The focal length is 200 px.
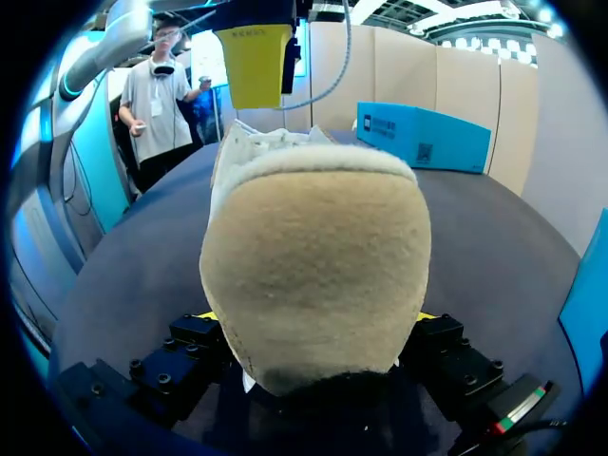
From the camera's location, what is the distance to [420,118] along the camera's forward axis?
326 mm

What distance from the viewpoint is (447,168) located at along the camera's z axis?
406 millimetres

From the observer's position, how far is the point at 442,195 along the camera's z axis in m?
0.292

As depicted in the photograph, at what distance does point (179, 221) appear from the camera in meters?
0.240

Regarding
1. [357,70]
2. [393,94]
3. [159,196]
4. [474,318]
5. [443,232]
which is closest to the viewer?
[474,318]

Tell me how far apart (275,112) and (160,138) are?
122.4 centimetres

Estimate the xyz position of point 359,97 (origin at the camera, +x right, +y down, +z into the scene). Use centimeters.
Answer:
(43.1, -139.6, 167.3)

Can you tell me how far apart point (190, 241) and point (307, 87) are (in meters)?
1.959

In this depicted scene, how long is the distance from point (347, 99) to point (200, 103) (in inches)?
59.61

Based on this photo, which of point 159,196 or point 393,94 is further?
point 393,94

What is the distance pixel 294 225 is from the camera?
0.046m

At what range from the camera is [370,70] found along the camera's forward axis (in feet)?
4.860

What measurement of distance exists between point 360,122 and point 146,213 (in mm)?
676

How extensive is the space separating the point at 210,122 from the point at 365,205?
87.83 inches

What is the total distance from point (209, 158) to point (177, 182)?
0.195m

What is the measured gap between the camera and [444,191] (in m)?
0.303

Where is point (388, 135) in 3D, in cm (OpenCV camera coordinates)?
(18.3, -25.5, 45.2)

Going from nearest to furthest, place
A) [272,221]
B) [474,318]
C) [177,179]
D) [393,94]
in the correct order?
[272,221]
[474,318]
[177,179]
[393,94]

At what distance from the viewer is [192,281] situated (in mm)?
156

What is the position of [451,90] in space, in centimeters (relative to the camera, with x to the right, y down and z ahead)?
(151.3, -161.1, 142.7)

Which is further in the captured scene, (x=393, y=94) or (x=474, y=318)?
(x=393, y=94)

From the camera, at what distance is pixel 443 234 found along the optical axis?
20.6 cm

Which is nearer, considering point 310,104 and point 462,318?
point 462,318
